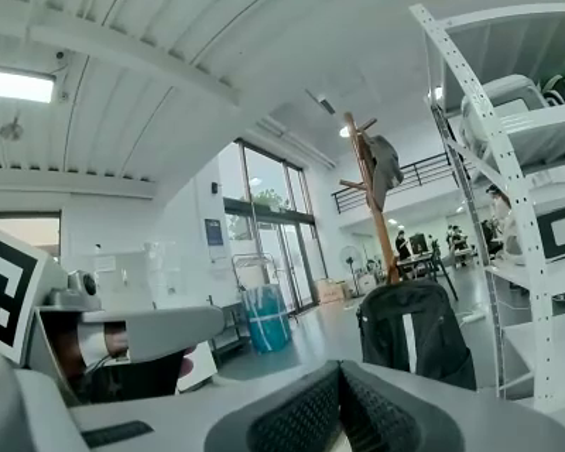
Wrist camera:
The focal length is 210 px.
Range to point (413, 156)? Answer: 5.39 meters.
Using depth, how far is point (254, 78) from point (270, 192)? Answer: 3.87 meters.
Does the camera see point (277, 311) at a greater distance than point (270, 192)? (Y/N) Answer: N.
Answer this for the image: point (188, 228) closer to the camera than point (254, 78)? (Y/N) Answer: N.
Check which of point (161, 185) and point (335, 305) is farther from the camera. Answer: Point (335, 305).
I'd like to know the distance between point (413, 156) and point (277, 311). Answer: 5.64 meters.
